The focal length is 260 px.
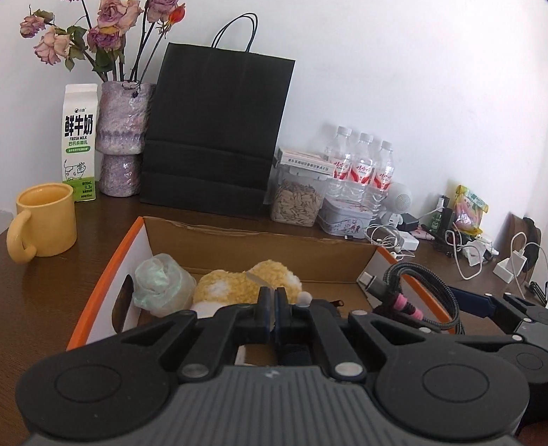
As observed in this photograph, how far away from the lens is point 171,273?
22.2 cm

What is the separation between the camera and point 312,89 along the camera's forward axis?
21.61 inches

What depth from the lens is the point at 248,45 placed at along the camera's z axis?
1.505 feet

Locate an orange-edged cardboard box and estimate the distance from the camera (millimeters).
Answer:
[109,276], 178 millimeters

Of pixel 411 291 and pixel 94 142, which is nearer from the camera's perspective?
pixel 411 291

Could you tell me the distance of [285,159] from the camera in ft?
1.44

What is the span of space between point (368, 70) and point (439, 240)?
517mm

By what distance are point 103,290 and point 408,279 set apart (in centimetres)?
32.2

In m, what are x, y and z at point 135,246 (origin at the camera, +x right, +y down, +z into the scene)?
(-0.144, 0.023, 0.246)

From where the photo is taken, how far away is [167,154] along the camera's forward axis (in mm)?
464

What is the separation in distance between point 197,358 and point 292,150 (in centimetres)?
52.1

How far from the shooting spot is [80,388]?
40 mm

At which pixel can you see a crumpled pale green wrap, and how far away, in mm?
[162, 286], 214 mm

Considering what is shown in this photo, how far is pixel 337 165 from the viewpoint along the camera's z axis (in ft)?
1.90

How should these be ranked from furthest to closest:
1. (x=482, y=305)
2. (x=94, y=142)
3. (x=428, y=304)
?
(x=94, y=142) → (x=428, y=304) → (x=482, y=305)

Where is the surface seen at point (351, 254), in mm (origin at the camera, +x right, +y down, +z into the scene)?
(110, 44, 360)

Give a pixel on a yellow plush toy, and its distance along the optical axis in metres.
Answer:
(246, 283), 0.224 metres

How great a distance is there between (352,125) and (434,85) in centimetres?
30.2

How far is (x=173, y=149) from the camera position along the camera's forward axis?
462 millimetres

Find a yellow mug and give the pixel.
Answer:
(46, 219)
